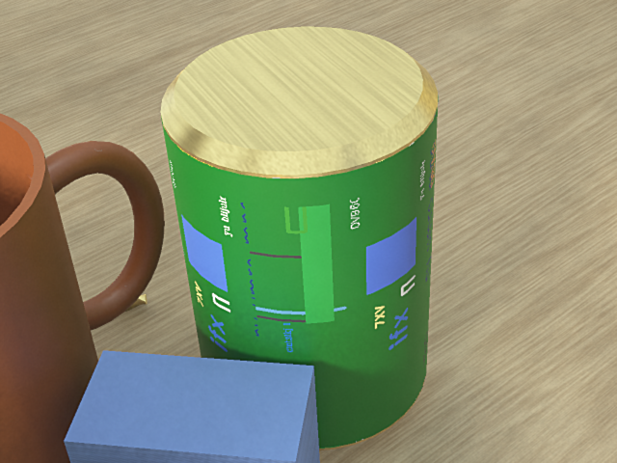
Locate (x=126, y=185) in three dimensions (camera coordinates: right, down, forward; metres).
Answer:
(-0.056, -0.014, 0.295)

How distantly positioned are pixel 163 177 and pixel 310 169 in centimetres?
19.9

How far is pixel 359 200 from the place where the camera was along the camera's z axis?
0.234 m

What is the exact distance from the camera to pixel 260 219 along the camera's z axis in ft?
0.773

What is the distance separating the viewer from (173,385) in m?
0.258

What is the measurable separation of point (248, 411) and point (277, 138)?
0.239 feet

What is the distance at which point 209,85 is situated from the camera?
0.253 m

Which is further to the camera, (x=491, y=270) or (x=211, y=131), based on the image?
(x=491, y=270)

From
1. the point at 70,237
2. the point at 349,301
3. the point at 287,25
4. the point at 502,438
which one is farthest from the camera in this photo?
the point at 287,25

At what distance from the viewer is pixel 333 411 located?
0.912ft

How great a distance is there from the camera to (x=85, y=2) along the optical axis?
56.2 centimetres

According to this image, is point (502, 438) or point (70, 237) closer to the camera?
point (502, 438)

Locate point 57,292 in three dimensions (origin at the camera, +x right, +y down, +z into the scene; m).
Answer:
(-0.067, 0.016, 0.255)

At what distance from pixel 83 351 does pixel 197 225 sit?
5.8 centimetres

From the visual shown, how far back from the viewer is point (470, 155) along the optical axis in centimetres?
41.7

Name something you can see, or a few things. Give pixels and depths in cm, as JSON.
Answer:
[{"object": "can", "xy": [310, 213], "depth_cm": 23.3}]

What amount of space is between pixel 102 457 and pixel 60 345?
1.34 inches

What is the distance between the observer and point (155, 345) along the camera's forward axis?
1.093ft
